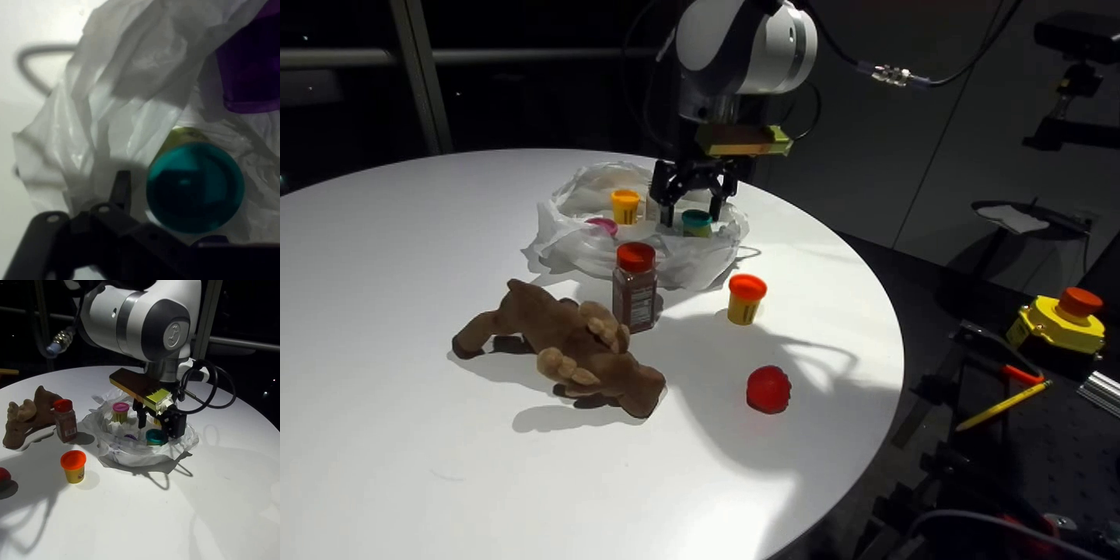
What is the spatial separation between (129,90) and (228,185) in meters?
0.069

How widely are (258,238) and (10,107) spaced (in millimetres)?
194

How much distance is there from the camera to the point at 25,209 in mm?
211

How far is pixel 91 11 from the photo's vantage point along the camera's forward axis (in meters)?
0.170

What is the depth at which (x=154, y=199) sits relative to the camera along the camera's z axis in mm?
144

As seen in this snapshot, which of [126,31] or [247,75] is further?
[247,75]

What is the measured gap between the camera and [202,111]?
0.177m

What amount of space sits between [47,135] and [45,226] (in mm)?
37

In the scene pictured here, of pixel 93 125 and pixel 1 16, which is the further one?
pixel 1 16

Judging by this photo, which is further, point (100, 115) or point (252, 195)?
point (252, 195)

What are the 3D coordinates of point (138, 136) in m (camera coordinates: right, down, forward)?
(-0.001, -0.001, 0.145)

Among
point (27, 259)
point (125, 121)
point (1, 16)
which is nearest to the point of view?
point (27, 259)

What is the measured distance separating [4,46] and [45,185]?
100mm

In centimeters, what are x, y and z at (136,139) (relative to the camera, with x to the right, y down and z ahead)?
(-0.1, 0.0, 14.6)

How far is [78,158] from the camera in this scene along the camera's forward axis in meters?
0.121

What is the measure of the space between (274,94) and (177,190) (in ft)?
0.229

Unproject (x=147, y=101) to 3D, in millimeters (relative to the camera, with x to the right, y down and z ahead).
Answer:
(4, -18, 134)

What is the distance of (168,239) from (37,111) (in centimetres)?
13.5

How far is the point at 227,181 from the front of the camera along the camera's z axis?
0.142 meters

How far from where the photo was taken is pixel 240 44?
0.449 feet

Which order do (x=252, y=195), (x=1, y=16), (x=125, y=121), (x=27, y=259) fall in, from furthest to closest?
(x=252, y=195), (x=1, y=16), (x=125, y=121), (x=27, y=259)

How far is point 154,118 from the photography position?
0.142 metres

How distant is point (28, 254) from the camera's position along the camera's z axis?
0.296 ft
